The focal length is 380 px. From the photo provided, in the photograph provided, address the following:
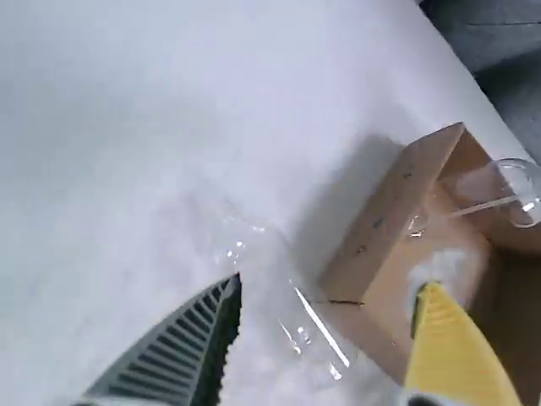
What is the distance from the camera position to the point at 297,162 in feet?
0.890

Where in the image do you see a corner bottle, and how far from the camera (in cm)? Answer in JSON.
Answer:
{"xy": [287, 304], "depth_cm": 24.6}

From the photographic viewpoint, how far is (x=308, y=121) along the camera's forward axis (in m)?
0.284

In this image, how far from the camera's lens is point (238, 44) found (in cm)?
26.8

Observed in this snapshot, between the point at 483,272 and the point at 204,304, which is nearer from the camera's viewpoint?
the point at 204,304

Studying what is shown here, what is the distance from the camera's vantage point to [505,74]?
0.361 m

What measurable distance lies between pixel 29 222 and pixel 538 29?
0.397 metres

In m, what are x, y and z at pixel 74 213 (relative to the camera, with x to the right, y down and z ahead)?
(-0.102, 0.005, 0.199)

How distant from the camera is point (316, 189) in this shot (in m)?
0.275

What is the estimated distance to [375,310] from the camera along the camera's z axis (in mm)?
275

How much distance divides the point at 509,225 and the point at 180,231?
0.847 ft

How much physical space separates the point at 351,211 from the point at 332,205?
0.017 metres

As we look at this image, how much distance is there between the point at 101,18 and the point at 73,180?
3.94 inches

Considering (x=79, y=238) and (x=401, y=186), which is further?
(x=401, y=186)

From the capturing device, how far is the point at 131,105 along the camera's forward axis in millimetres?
224

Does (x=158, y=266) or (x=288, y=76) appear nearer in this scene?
(x=158, y=266)

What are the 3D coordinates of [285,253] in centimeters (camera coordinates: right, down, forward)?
(0.9, 3.3, 25.2)

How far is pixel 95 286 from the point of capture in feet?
0.647
